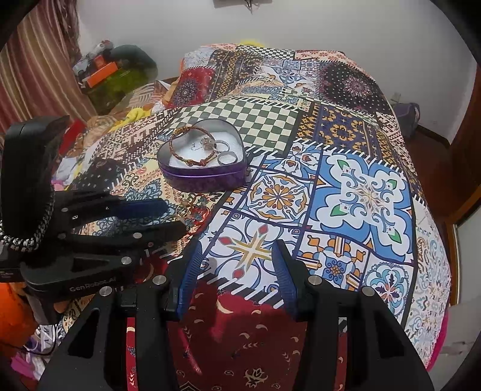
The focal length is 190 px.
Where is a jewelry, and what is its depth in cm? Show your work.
Location: (231, 154)
Opposite edges: (217, 160), (236, 155)
Span in the image = √((236 - 217)² + (160 - 155)²) = 20 px
Real span ≈ 2.1 cm
Depth = focal length · real span / span in the image = 190 · 2.1 / 20 = 19.9 cm
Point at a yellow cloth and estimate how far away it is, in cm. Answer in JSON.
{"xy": [137, 113], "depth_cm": 58.3}
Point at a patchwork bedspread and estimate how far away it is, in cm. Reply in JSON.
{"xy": [333, 185], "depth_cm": 18.2}
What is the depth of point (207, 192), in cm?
20.0
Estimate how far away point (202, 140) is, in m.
0.217
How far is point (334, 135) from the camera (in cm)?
23.6
